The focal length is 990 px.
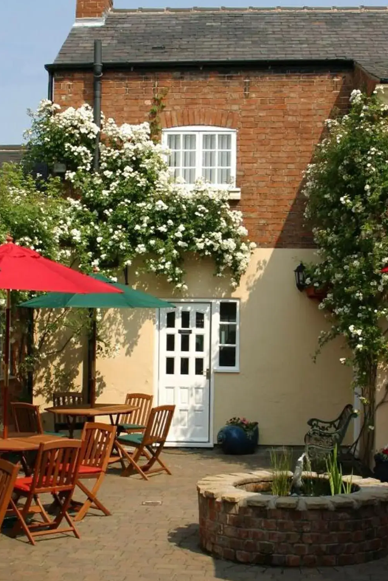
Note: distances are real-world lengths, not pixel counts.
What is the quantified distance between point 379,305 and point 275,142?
3698mm

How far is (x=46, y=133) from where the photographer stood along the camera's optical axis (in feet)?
52.0

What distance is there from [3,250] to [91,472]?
7.83 ft

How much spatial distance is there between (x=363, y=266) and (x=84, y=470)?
5.78 metres

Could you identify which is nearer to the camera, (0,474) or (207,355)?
(0,474)

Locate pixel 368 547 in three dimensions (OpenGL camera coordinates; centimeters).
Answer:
(137, -203, -777)

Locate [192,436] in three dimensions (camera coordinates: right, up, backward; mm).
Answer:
(-28, -2356, -15853)

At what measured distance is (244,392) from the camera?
15.8 meters

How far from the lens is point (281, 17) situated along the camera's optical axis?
17939mm

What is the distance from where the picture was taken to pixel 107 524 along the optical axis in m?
9.24

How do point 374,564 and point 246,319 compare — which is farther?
point 246,319

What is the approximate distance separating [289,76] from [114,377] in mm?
5618

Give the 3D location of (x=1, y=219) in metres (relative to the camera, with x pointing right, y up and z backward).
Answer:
(-2.74, 1.01, -13.99)

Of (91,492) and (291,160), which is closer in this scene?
(91,492)

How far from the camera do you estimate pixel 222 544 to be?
7902 mm

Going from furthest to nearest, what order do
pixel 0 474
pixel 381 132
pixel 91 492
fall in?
1. pixel 381 132
2. pixel 91 492
3. pixel 0 474

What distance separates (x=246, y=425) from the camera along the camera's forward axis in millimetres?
15324

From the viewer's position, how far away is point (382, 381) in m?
13.8

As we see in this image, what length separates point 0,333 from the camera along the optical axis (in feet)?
46.6

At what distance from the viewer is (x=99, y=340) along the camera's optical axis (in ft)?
51.7

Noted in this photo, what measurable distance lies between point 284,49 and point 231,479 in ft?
31.7

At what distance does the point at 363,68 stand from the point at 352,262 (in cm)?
325

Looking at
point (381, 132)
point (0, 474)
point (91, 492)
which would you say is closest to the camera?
point (0, 474)
